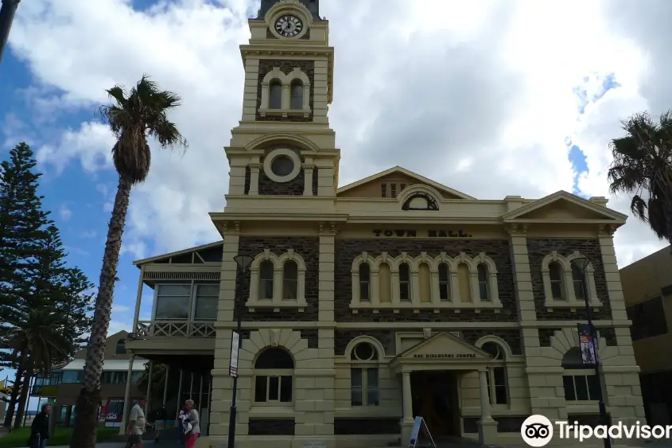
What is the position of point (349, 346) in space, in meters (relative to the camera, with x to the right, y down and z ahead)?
(0.51, 4.63, 20.20)

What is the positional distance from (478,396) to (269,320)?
27.3 ft

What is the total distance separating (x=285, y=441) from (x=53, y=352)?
72.1ft

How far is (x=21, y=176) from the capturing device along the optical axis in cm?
3727

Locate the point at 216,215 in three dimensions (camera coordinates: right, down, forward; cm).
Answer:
(-465, -34, 2092)

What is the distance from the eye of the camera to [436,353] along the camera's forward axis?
1896 centimetres

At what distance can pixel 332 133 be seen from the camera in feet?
76.2

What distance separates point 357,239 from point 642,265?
15.3 m

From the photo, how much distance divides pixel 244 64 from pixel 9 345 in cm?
2306

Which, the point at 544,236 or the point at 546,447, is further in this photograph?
the point at 544,236

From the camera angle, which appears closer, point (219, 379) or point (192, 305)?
point (219, 379)

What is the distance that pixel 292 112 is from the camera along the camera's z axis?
78.4ft

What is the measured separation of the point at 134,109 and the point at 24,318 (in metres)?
23.1

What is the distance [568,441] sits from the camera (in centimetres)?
1920

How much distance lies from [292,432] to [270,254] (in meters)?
6.63

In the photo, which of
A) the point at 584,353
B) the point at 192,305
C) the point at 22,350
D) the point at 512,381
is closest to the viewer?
the point at 584,353

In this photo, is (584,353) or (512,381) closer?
(584,353)

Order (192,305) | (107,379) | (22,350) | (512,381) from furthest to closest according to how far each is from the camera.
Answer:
(107,379) → (22,350) → (192,305) → (512,381)

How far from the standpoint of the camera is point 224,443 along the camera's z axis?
18.4m

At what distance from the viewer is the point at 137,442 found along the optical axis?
13.2m

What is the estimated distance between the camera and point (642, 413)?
777 inches

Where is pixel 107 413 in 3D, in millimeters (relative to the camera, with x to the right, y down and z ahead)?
(-18210, 15108, 42795)

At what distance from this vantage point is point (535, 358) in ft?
66.2
